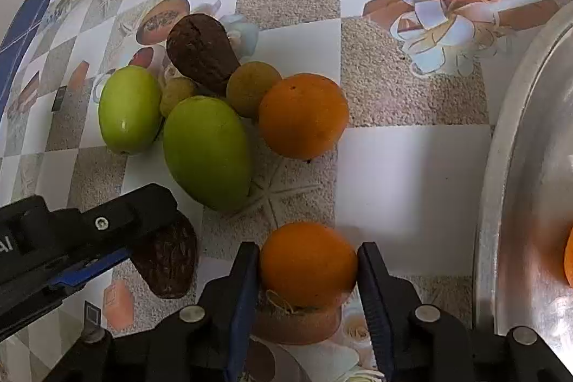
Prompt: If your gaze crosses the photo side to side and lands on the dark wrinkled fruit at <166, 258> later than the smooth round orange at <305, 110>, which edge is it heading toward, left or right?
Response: Left

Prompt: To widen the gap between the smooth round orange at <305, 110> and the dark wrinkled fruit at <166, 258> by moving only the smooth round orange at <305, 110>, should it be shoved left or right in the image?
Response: Right

